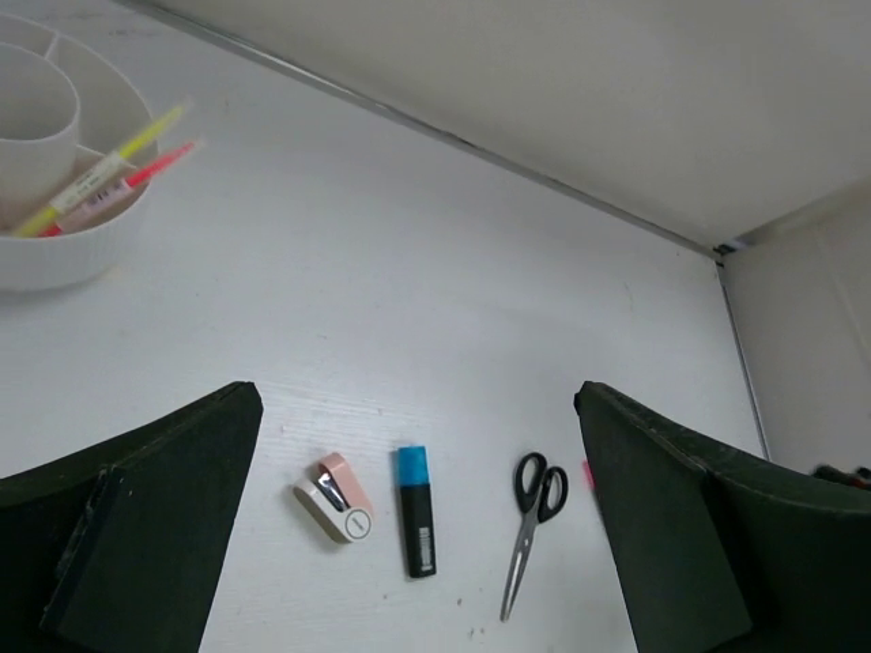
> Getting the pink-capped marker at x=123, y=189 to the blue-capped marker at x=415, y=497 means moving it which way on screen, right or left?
right
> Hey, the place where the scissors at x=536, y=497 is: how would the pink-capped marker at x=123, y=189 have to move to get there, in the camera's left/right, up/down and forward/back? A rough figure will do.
right: 28 cm; down: 25 cm; forward: 21 cm
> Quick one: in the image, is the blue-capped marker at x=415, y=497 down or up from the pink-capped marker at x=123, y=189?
down
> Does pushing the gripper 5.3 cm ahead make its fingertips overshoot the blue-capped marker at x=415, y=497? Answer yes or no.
no
